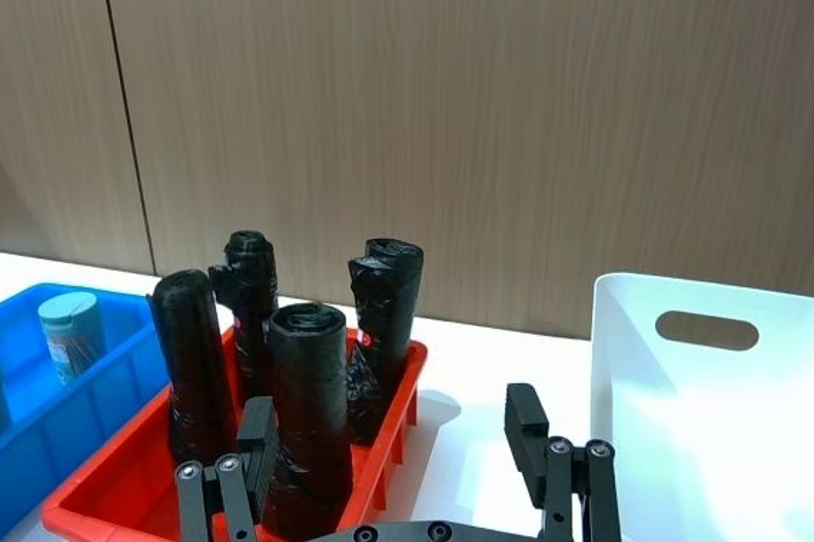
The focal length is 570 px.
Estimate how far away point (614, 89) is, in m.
0.516
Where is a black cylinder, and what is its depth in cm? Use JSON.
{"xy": [200, 412], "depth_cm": 39.1}
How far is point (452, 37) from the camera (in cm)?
54.3
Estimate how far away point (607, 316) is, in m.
0.497
